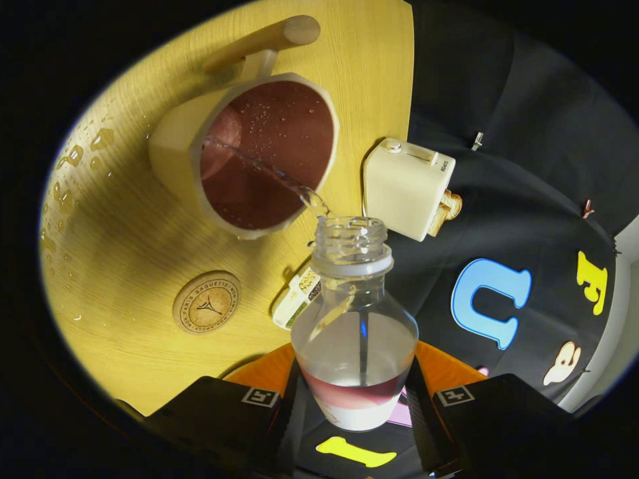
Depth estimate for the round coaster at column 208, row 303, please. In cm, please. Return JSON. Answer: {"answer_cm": 21.2}
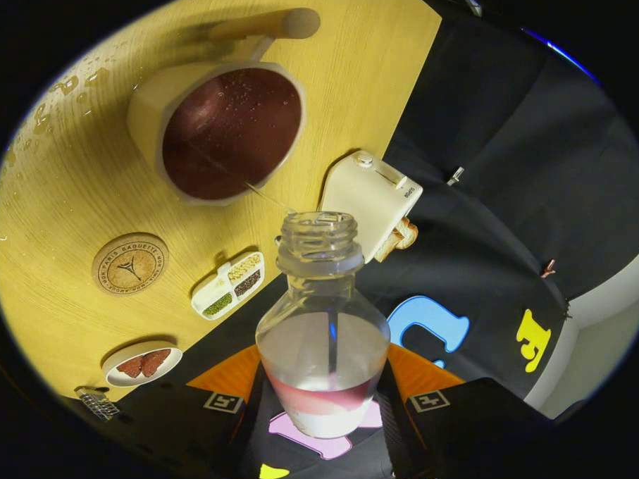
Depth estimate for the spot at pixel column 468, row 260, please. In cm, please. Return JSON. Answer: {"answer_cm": 80.6}
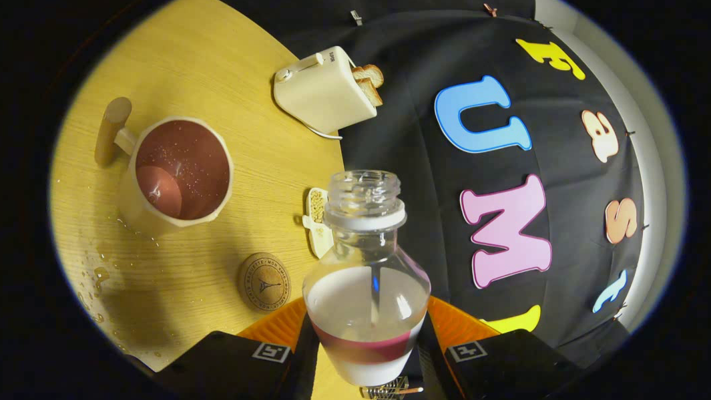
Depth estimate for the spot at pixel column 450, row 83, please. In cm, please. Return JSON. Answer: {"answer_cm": 62.2}
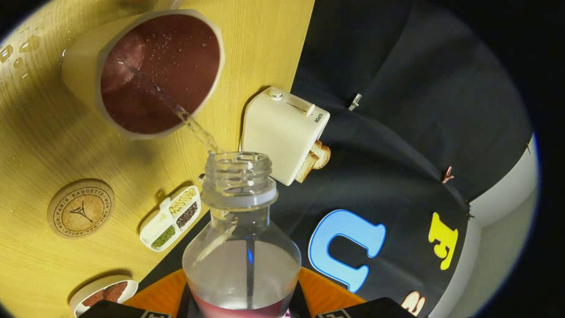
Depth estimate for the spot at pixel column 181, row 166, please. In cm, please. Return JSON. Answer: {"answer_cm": 31.9}
